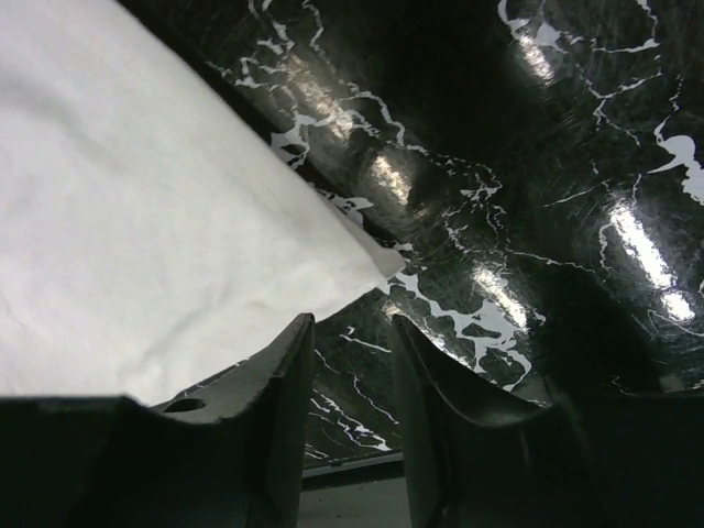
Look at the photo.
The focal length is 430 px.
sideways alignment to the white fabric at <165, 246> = left: 8.3 centimeters
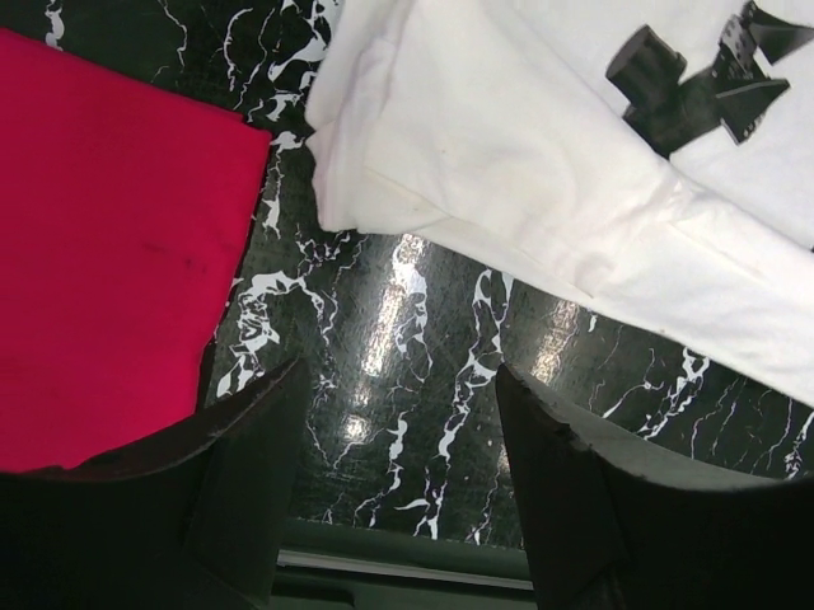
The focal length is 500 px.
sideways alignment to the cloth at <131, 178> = left: 13.3 centimeters
